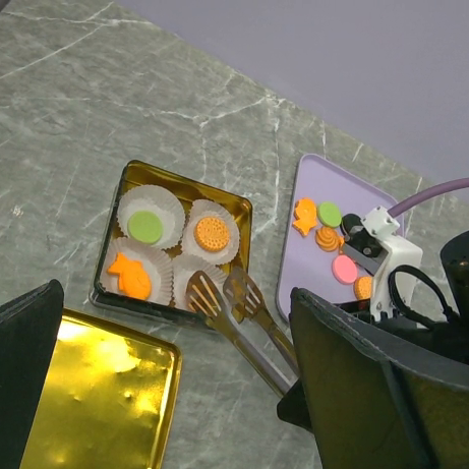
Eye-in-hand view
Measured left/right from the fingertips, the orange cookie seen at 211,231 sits 1.1 inches to the right.
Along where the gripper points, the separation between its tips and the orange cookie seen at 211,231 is 10.5 inches.
